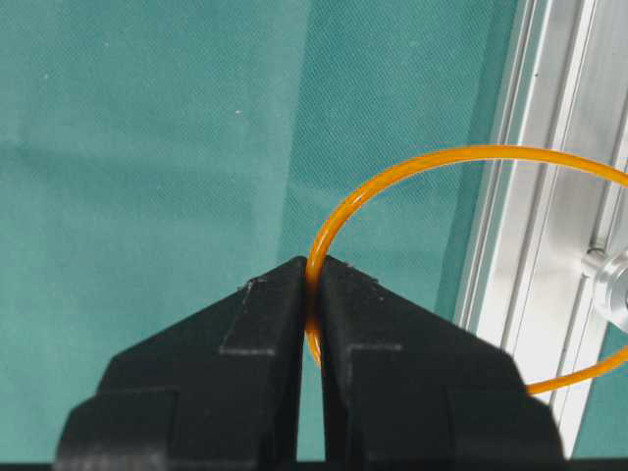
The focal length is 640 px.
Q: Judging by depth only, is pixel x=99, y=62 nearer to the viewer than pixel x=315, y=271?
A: no
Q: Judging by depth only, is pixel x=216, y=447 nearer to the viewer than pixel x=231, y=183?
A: yes
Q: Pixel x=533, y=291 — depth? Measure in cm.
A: 27.5
